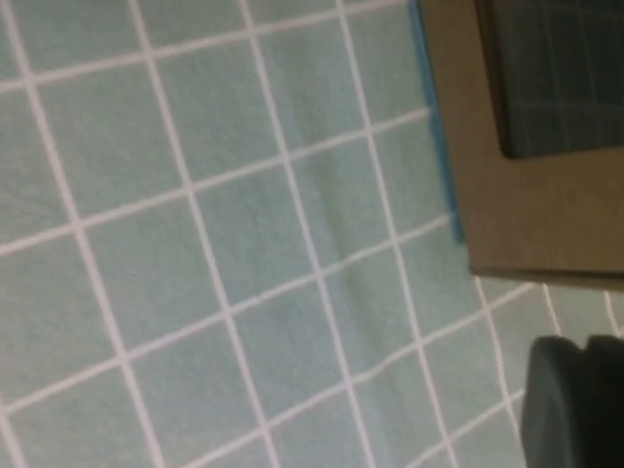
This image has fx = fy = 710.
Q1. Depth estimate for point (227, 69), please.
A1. The depth of point (227, 69) is 262 mm.

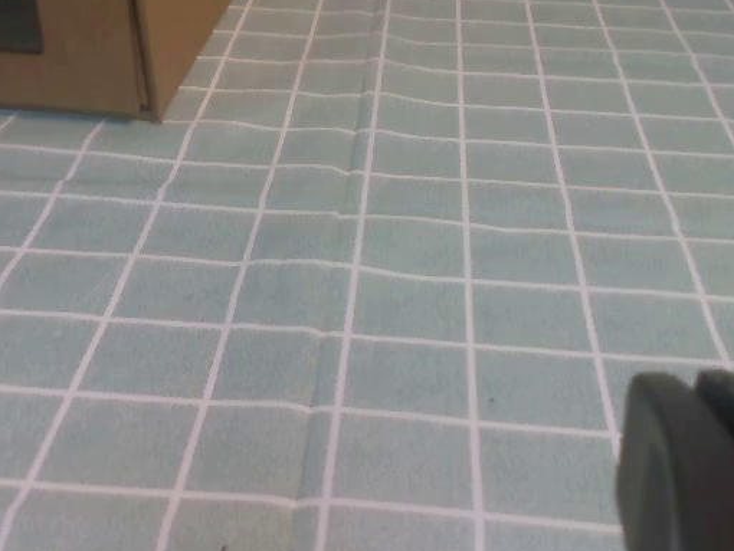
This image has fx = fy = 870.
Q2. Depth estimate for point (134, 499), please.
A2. The depth of point (134, 499) is 274 mm.

